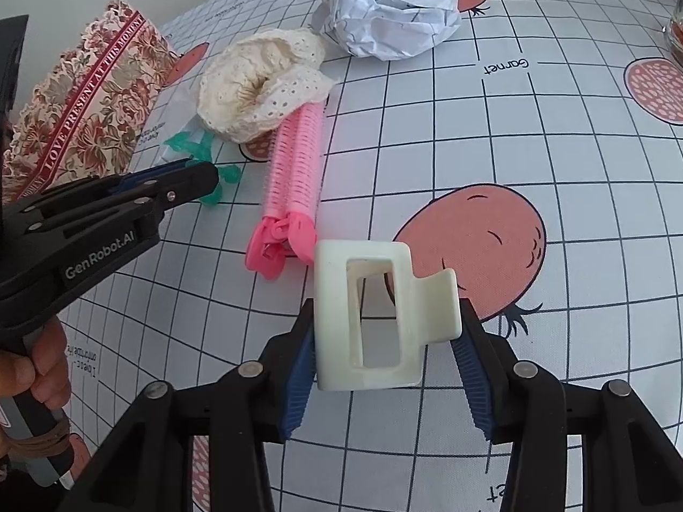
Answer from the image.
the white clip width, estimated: 4.5 cm
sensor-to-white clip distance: 10.5 cm
